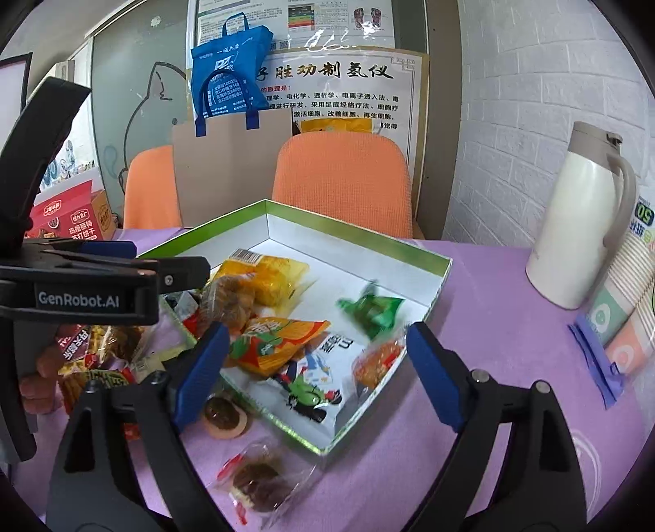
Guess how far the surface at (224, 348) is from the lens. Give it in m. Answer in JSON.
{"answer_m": 0.105}
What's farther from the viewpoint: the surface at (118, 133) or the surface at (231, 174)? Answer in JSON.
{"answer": "surface at (118, 133)"}
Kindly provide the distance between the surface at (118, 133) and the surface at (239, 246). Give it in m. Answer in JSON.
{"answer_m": 1.351}
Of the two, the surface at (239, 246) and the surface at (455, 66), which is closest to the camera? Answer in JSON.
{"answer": "surface at (239, 246)"}
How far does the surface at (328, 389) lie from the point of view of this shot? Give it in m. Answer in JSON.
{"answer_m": 0.153}
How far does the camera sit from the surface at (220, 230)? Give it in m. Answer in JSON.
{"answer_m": 0.325}
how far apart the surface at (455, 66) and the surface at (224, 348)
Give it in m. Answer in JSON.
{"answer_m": 1.052}
